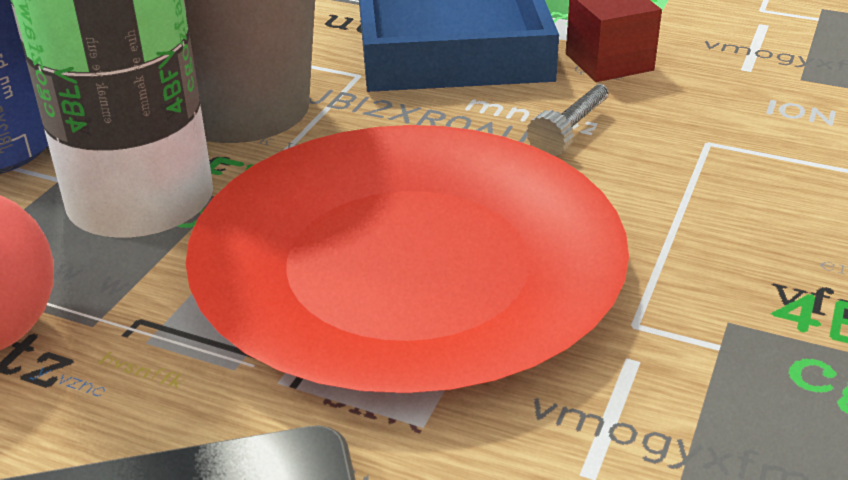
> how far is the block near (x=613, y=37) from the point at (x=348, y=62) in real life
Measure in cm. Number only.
13.1
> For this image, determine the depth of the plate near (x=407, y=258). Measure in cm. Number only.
40.1
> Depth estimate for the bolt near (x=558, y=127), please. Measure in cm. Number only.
45.1
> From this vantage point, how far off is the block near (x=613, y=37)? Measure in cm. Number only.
50.5
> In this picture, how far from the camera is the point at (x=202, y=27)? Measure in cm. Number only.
43.5
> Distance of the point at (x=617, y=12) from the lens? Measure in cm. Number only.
50.4
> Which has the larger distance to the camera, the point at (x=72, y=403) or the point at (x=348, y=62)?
point at (x=348, y=62)
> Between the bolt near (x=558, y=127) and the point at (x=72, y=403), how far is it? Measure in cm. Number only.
22.3
